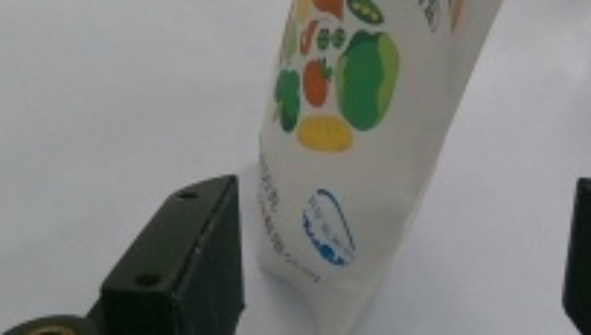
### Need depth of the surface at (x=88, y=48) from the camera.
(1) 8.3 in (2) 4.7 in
1

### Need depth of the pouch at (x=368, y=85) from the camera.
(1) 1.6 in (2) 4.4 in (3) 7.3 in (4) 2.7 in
2

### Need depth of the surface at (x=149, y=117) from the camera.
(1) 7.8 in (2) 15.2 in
1

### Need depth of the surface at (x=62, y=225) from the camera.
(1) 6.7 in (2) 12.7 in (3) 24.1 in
1

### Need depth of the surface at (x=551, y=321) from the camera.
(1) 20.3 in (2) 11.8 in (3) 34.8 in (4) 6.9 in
4

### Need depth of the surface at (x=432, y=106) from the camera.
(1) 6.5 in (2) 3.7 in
2

